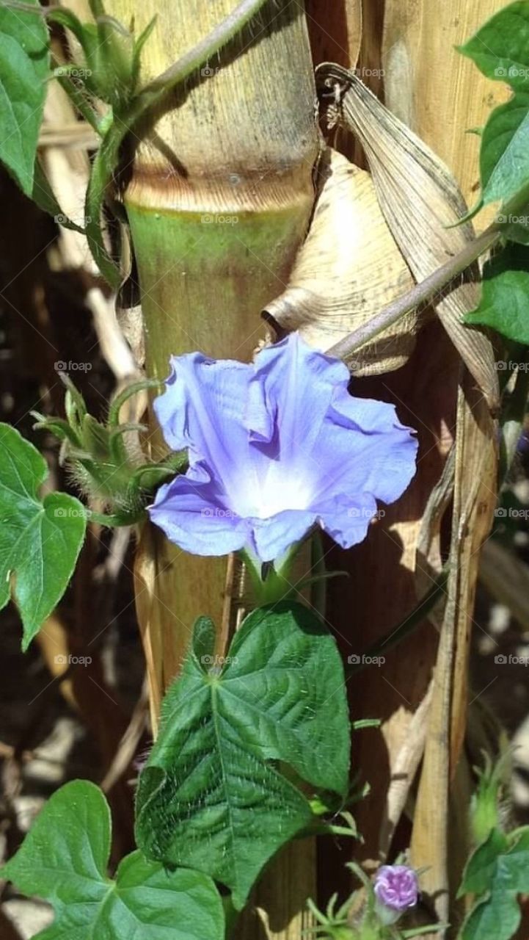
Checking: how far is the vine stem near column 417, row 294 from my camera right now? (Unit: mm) 277 mm
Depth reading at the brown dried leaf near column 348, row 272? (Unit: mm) 283 mm
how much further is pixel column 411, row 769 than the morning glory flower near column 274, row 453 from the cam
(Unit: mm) 57 mm
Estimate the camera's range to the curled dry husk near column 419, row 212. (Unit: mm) 280 mm
